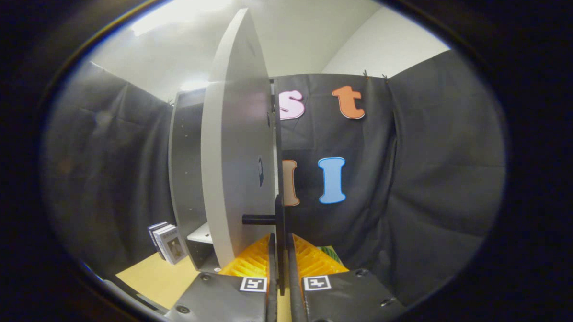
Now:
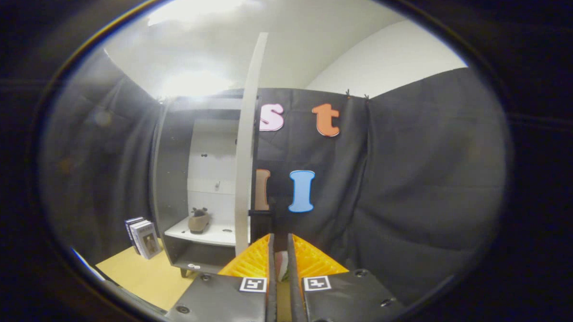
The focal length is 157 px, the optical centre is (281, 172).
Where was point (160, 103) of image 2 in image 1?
[172, 105]
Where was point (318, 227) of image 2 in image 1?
[351, 219]
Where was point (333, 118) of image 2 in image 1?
[356, 100]
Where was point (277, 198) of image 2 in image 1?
[307, 190]
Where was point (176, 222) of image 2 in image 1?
[199, 225]
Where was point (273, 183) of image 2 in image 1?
[301, 174]
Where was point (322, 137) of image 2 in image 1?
[347, 120]
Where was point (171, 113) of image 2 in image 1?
[178, 111]
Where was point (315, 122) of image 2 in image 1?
[337, 105]
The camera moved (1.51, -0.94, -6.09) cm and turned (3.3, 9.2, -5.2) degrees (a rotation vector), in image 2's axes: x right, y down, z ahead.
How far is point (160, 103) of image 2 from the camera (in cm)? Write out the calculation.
Same point in image 1: (172, 105)
Lens distortion: too large to triangulate
Depth: about 88.4 cm
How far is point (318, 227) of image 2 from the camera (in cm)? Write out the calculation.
Same point in image 1: (351, 219)
Lens distortion: too large to triangulate
Depth: about 88.7 cm
